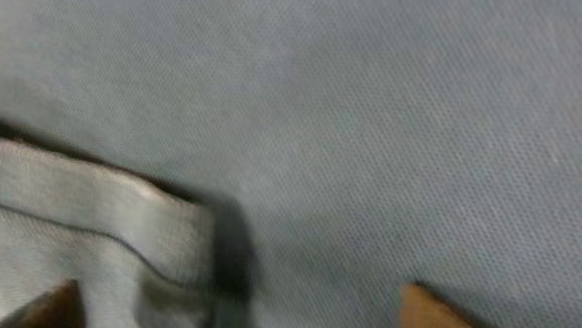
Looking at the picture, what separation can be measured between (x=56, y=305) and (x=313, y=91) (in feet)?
0.238

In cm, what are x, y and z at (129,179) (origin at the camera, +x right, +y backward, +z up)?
(-4.7, -11.8, -0.5)

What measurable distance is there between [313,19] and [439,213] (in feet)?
0.179

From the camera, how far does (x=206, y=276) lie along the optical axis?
0.379 feet

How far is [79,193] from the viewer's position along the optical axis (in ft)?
0.407

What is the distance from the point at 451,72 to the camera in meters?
0.094

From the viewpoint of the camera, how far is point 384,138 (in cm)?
10.0

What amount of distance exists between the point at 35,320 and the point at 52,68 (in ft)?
0.276

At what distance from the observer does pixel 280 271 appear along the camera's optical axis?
0.363 ft

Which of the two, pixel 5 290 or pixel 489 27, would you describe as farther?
pixel 5 290

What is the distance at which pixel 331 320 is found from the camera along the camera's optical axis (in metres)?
0.108

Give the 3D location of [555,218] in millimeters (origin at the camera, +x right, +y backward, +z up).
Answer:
(56, -93, -12)

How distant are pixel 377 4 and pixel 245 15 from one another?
1.28 inches

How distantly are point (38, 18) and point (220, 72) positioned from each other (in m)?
0.065

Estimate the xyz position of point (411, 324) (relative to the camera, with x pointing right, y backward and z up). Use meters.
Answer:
(0.026, -0.095, -0.035)

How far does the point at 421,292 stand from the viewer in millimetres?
91

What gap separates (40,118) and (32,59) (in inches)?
0.75

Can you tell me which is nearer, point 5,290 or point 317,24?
point 317,24

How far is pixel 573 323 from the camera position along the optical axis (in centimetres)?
9.4

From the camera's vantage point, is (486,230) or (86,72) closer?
(486,230)

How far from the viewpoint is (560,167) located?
0.299 feet
